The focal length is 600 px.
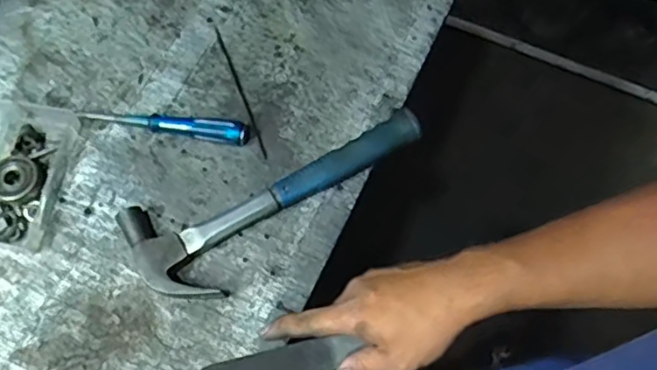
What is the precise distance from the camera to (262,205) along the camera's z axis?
2.068 ft

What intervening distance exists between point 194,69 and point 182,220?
0.185 m

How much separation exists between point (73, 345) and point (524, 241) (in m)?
0.444

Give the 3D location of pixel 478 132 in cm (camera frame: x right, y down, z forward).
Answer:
(45.1, -15.8, 182.7)

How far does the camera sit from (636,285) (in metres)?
0.438

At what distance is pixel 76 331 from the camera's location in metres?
0.603

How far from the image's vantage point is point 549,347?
0.687 meters

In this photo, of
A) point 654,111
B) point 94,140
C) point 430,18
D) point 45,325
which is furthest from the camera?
point 654,111

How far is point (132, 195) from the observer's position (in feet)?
2.144

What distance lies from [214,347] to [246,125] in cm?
24.4

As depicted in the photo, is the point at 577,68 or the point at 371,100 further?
the point at 577,68

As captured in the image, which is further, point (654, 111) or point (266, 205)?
point (654, 111)

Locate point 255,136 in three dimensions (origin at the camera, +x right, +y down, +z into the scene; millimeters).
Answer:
(-83, -55, 679)

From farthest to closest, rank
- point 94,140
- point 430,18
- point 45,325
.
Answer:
1. point 430,18
2. point 94,140
3. point 45,325

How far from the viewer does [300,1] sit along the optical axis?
0.746 m

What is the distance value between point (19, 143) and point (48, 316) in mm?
192

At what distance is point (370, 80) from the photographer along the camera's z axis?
71.1cm

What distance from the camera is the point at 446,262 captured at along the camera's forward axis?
0.492 meters

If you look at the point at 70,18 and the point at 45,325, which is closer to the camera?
the point at 45,325

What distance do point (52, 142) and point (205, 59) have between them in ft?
0.644

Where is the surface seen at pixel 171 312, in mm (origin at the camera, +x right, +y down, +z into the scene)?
(-161, 130, 612)

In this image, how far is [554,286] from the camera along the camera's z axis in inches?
17.78

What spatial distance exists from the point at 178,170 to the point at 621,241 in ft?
1.462
